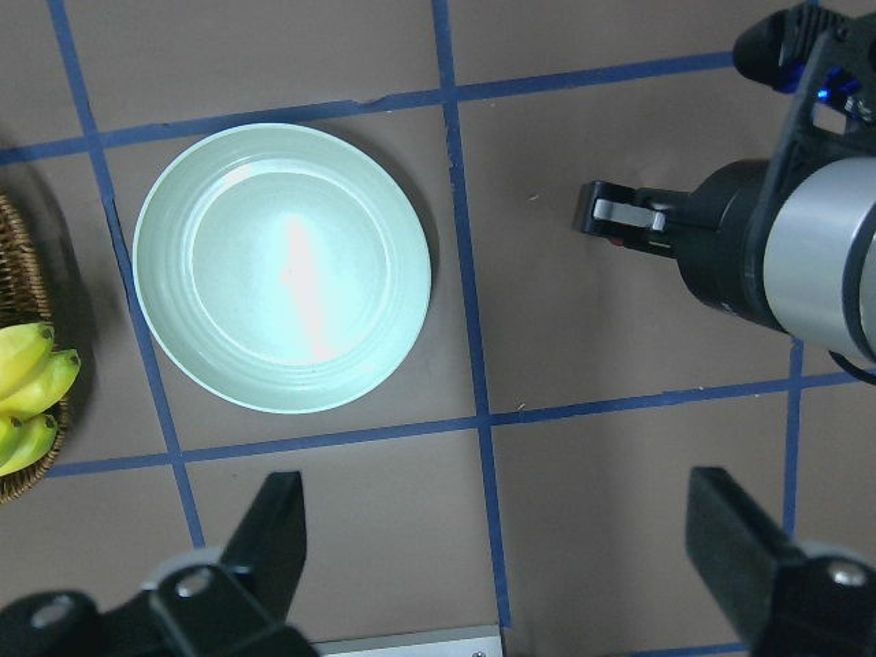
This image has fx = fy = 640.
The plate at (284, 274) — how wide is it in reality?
around 19.7 centimeters
